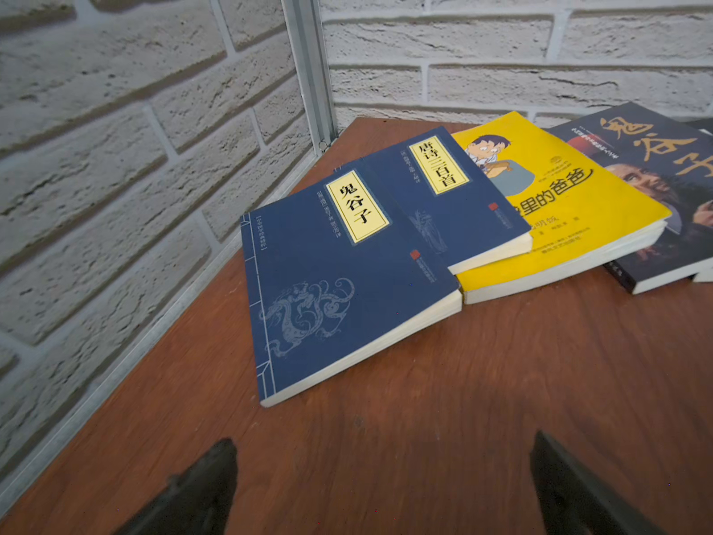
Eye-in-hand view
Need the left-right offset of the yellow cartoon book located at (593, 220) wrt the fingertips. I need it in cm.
14.3 cm right
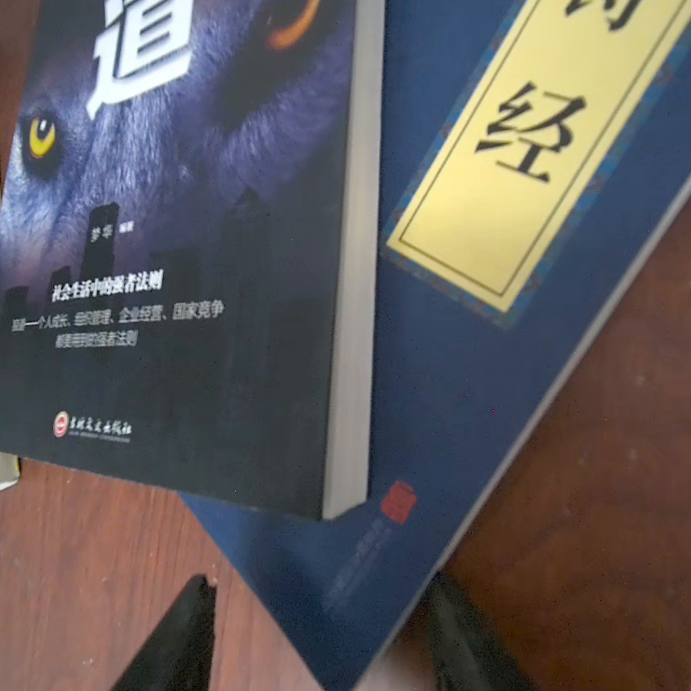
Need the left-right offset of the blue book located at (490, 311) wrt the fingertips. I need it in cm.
3.0 cm right
